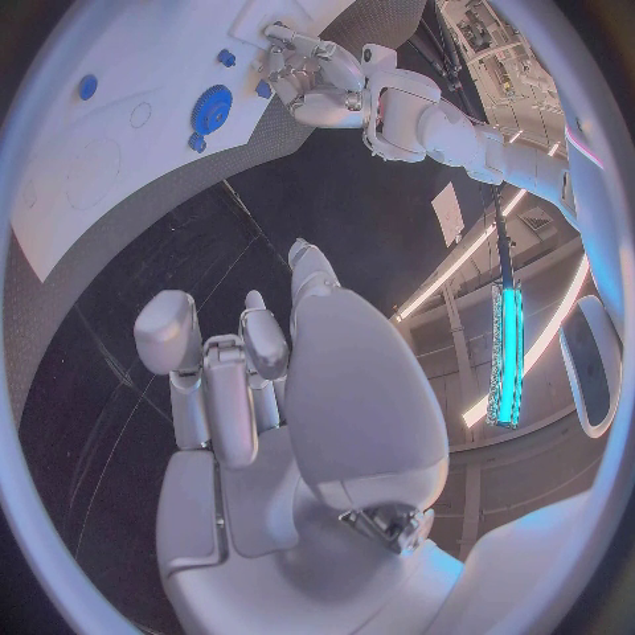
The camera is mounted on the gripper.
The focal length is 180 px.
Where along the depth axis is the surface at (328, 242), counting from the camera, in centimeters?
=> I'd say 106.9 centimeters.
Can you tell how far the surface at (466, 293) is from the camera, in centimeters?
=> Roughly 247.1 centimeters from the viewpoint.
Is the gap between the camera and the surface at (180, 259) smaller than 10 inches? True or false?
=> False.
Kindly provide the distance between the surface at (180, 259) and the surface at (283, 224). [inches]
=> That's roughly 23.3 inches.
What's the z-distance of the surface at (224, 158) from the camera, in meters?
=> Its depth is about 0.285 meters.
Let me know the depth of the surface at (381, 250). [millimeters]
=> 1096 millimeters.
